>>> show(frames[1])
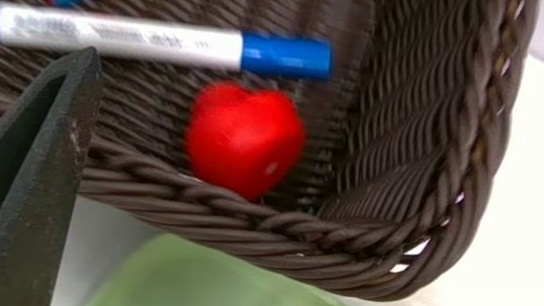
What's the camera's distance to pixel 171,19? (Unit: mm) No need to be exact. 295 mm
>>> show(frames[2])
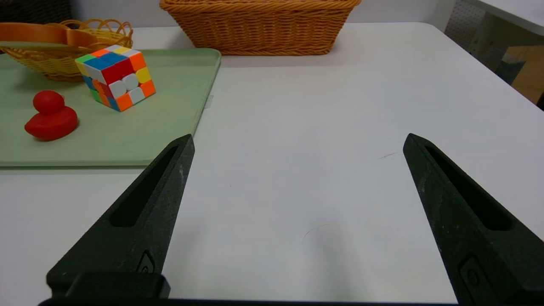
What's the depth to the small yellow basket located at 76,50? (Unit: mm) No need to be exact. 353 mm
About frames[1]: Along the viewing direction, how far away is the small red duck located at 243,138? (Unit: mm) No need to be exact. 244 mm
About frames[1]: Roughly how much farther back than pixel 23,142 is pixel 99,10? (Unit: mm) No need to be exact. 192 mm
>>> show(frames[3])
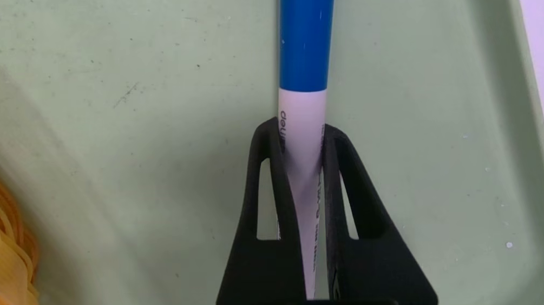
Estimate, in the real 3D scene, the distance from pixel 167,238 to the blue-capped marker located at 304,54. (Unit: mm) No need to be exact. 91 mm
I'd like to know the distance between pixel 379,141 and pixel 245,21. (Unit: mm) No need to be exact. 63 mm
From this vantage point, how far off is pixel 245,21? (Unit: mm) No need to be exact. 112 mm
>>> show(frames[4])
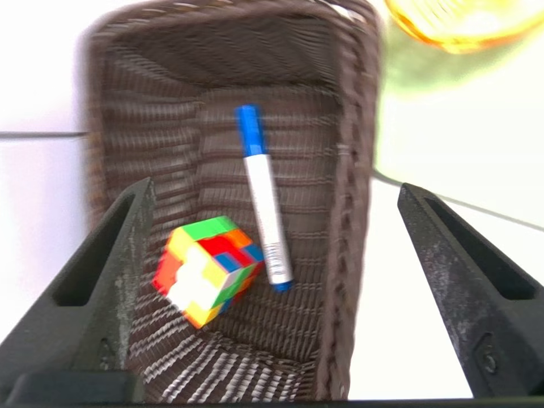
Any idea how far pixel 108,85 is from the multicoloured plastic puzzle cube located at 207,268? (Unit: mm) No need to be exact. 145 mm
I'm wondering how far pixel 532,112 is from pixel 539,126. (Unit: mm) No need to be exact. 9 mm
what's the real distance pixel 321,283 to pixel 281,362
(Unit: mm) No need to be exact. 81 mm
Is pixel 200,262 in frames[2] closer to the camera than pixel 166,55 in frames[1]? yes
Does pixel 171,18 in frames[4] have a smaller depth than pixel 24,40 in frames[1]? yes
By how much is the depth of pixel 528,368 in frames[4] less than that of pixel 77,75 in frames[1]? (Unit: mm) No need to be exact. 42 mm
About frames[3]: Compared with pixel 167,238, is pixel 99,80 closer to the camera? yes
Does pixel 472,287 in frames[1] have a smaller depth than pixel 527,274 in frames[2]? no
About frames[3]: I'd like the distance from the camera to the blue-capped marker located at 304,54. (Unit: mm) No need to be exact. 126 mm
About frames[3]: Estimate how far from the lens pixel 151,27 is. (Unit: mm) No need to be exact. 114 mm
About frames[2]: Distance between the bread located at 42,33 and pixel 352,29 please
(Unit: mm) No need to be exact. 482 mm
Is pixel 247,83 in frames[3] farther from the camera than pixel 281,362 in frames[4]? no
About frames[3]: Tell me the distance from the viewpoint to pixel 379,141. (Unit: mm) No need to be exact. 127 mm
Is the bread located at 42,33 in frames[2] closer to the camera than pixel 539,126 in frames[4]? no
